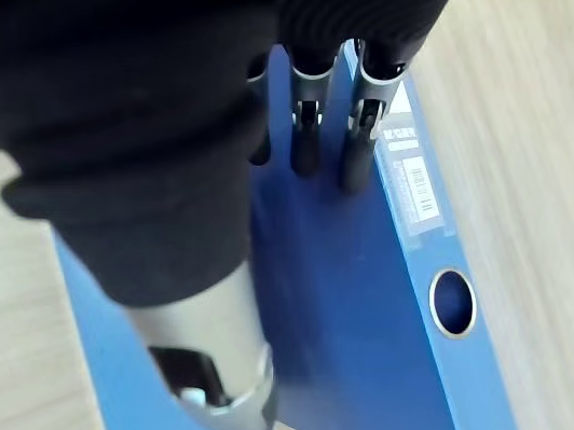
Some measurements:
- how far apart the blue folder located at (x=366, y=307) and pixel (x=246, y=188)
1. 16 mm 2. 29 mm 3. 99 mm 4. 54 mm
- 3
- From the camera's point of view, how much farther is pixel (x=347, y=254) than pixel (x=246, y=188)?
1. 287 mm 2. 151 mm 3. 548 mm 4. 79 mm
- 4
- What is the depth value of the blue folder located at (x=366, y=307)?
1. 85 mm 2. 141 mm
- 2
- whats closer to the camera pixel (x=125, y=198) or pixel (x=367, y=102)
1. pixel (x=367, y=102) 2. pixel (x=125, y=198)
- 2
